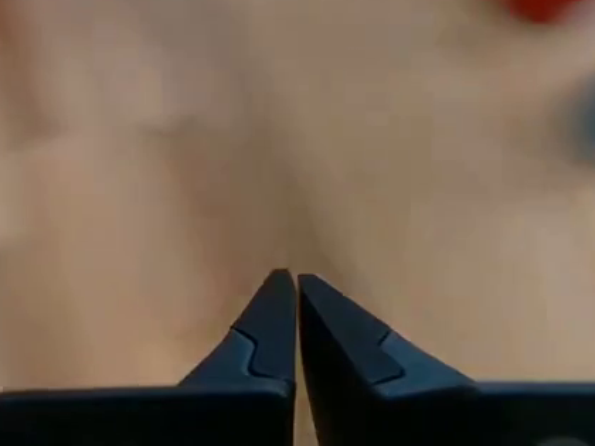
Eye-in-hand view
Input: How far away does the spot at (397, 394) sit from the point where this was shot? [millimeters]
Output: About 56 mm.
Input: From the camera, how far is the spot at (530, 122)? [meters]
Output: About 0.235 m.
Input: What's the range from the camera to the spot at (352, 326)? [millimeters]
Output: About 77 mm.
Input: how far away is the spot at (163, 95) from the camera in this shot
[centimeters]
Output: About 27.9 cm.
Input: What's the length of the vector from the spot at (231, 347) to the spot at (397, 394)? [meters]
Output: About 0.025 m.
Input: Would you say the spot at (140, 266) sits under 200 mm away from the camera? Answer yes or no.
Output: No.
